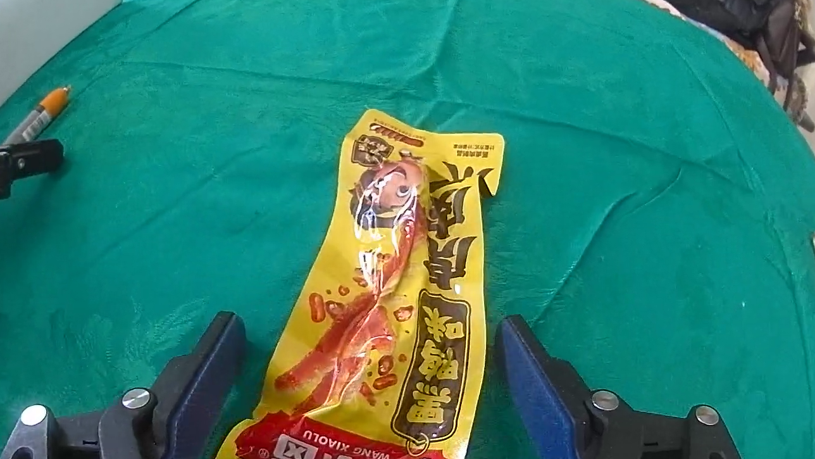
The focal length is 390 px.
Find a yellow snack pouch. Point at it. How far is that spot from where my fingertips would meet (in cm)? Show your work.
Where the fingertips would meet: at (369, 323), depth ≈ 12.9 cm
Yellow snack pouch: at (355, 435), depth ≈ 9.6 cm
Forward = object depth − fingertip depth = 9.6 − 12.9 = -3.3 cm
Right of the fingertips ≈ -0.4 cm
Down from the fingertips ≈ 2.4 cm
Distance = √(forward² + right² + down²) = √((-3.3)² + (-0.4)² + 2.4²) = 4.1 cm
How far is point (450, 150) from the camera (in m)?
0.171
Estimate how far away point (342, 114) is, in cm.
19.1
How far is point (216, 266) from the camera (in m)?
0.137
